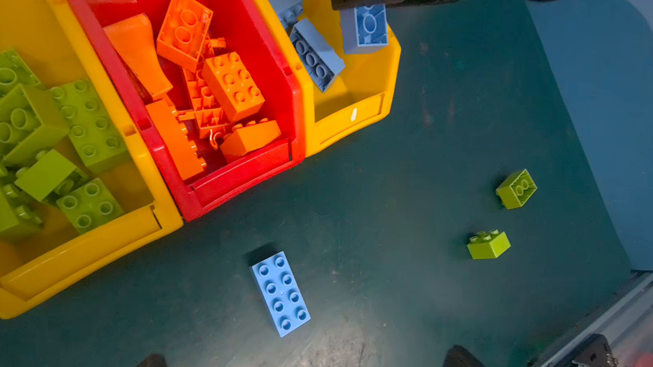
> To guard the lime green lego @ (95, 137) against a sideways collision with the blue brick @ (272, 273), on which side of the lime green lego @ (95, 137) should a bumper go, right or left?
Right
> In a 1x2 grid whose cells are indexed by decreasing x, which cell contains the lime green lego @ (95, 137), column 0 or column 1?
Column 1
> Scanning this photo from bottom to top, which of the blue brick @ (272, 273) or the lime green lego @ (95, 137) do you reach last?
The lime green lego
